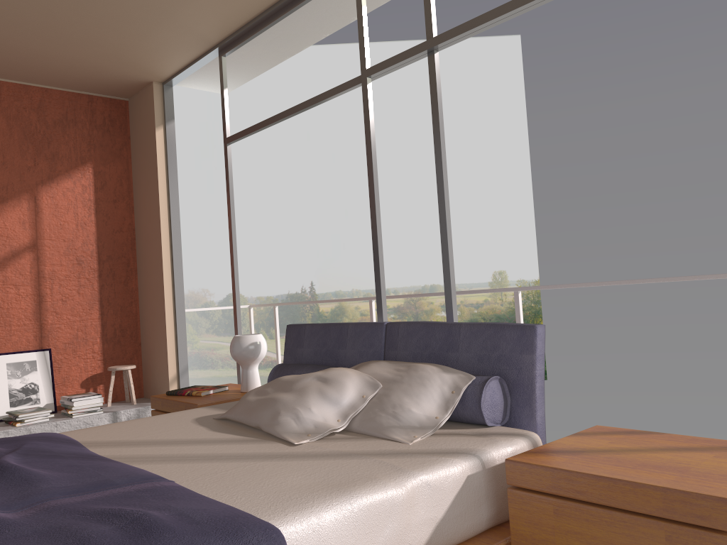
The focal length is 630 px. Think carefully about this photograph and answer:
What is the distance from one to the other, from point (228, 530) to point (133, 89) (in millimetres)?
5306

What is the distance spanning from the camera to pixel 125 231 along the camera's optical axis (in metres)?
6.00

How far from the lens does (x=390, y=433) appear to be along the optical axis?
89.1 inches

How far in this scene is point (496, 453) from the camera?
206cm

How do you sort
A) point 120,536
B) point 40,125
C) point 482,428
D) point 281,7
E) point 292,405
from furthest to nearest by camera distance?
point 40,125
point 281,7
point 292,405
point 482,428
point 120,536

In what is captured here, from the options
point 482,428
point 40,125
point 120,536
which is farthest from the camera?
point 40,125

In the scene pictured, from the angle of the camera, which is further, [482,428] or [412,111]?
[412,111]

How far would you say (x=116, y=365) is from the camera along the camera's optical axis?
19.2 ft

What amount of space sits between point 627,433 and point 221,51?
4.23 m

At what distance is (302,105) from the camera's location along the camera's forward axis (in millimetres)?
4240

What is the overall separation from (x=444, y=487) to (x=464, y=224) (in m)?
21.4

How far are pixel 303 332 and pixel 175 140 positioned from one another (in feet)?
10.0

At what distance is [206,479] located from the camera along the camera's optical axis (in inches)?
74.6

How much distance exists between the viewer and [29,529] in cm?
146

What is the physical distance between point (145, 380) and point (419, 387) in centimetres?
426

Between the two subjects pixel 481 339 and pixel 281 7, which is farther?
pixel 281 7

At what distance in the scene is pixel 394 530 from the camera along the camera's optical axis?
172 cm

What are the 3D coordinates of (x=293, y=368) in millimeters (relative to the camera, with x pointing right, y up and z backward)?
(-361, -497, -3253)

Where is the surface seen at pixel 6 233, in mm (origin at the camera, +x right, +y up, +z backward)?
(-3026, 328, -5329)

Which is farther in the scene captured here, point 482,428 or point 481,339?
point 481,339

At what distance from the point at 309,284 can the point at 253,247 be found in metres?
2.40

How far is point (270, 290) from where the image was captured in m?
22.5

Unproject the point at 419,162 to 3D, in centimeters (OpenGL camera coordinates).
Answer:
(205, 401, -2289)
